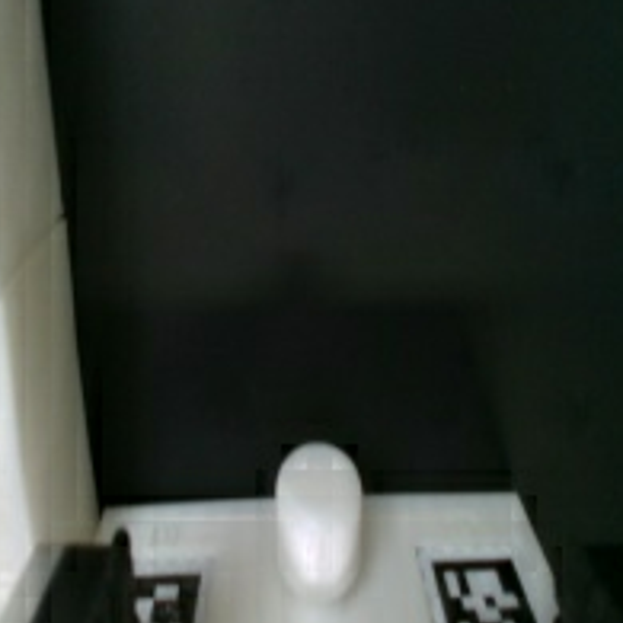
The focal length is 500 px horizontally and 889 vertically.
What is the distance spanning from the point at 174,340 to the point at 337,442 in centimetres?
4.6

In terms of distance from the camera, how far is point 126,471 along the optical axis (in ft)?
0.446

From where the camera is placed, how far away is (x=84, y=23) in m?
0.112

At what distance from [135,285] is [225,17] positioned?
4.3 cm

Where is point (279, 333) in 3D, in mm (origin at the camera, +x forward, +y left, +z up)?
(130, 8, -3)

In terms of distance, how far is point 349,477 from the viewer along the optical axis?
114 millimetres

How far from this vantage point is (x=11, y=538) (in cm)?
10.5

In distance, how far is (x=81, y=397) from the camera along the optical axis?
0.130 m

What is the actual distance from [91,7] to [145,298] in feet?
0.129

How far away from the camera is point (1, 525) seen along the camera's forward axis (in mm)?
105

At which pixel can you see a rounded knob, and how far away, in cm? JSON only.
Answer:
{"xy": [321, 519], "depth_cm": 10.7}

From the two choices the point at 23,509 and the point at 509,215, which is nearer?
the point at 23,509

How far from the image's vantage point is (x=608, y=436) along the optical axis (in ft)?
0.460

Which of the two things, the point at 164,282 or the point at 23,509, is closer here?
the point at 23,509

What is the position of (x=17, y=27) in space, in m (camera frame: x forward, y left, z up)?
(0.102, 0.059, 0.032)

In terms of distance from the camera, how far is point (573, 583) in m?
0.080

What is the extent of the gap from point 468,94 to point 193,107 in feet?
0.211
